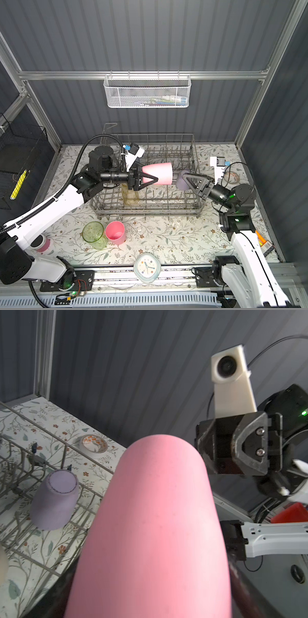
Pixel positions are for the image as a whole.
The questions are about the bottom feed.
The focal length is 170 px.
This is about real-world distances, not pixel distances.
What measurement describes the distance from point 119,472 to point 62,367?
0.71m

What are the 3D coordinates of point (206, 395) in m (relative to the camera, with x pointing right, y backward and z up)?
(0.170, -0.566, 0.210)

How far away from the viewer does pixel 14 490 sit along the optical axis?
1.263ft

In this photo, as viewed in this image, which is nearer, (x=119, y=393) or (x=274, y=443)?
(x=274, y=443)

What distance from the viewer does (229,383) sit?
21.1 cm

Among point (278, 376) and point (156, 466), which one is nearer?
point (156, 466)

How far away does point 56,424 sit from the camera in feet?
1.96

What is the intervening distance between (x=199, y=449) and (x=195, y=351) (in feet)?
1.42

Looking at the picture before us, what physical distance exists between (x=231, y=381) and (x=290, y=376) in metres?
0.43

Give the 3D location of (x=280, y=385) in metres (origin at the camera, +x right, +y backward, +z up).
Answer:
(0.367, -0.510, 0.214)

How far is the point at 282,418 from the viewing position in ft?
0.80

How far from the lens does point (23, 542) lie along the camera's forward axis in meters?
0.33

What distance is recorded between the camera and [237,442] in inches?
6.90

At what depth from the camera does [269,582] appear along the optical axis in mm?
562

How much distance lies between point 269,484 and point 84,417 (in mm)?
685

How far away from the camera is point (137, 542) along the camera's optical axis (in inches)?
2.49
